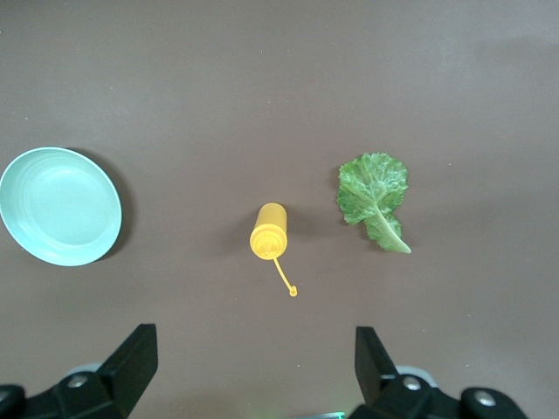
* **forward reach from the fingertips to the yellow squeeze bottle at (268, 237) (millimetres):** 255
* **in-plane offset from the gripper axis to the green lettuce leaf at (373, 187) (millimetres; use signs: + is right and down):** 158, -54
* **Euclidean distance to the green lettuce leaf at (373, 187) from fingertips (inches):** 16.1
